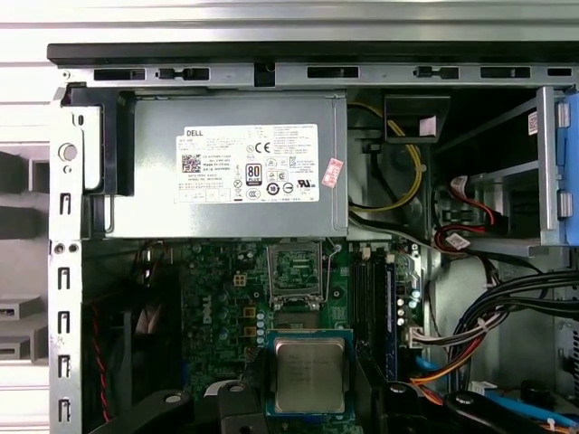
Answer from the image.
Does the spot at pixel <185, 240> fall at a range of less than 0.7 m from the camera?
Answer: Yes
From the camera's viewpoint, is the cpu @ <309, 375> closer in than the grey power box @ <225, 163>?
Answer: Yes
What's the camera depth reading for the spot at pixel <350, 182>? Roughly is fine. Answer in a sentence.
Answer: It's 0.35 m away.
